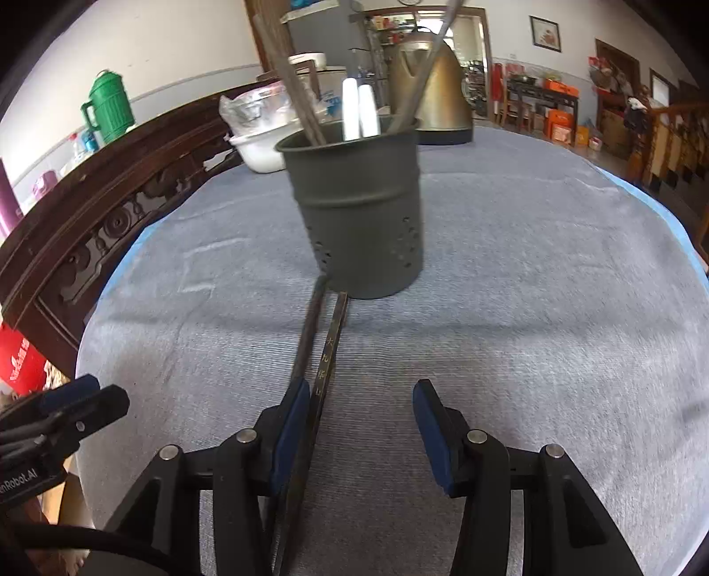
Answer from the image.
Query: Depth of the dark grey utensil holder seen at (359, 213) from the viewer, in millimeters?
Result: 126
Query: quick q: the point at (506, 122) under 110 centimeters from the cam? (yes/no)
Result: No.
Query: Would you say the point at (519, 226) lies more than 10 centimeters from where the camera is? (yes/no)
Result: Yes.
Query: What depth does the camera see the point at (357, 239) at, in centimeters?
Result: 13.8
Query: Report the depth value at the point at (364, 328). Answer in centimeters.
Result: 16.0
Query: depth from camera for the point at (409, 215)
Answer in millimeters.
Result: 136
